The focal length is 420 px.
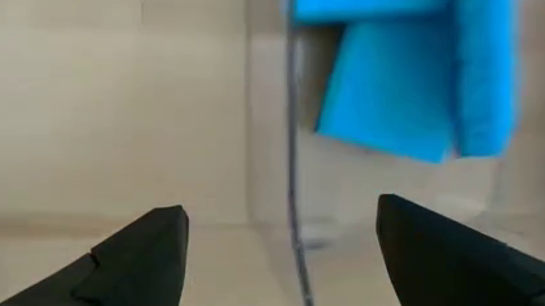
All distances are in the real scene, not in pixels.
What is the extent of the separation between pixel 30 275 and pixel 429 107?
187 mm

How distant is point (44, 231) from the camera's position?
0.595 feet

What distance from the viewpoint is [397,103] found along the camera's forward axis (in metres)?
0.176

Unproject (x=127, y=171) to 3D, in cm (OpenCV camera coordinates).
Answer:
(-6.7, 0.8, 19.0)

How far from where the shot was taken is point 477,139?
15.7 cm

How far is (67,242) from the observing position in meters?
0.184

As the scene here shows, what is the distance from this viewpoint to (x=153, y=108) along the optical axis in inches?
7.44

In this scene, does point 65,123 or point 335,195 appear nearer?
point 65,123

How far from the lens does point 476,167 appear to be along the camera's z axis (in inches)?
9.55

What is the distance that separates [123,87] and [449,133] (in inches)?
5.52

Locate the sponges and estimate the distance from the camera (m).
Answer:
[408,16], 0.164 m

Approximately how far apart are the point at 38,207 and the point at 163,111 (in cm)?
7.0

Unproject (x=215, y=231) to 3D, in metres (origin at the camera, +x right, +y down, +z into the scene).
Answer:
(-0.028, 0.038, 0.205)

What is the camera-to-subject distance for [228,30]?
0.635 ft

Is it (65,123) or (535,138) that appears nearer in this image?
(65,123)

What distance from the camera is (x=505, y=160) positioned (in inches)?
9.72

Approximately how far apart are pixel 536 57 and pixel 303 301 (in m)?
0.186
